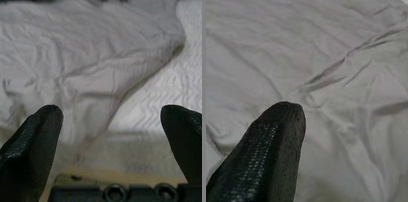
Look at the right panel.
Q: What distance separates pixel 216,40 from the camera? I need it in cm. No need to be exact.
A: 65
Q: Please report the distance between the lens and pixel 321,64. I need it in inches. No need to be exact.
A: 22
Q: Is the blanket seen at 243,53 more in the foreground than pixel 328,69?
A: no
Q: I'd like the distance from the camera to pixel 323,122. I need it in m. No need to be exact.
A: 0.40
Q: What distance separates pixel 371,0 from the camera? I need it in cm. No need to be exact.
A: 77
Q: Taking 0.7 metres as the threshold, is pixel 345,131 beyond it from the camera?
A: no
